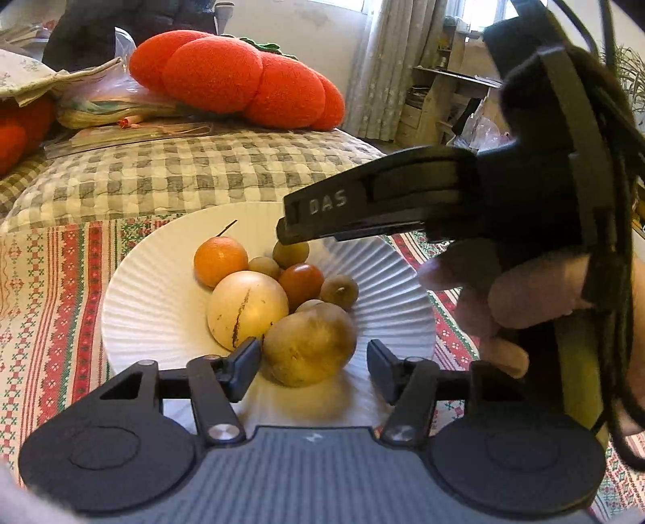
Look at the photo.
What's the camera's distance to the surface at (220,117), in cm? Looks like 39.1 cm.
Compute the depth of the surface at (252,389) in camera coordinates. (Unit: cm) Maybe 15.3 cm.
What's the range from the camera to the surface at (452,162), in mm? Looks like 71 mm.
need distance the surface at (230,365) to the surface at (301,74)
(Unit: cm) Roughly 39.7 cm.
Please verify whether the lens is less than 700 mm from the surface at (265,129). yes
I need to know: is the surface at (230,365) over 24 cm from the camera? no
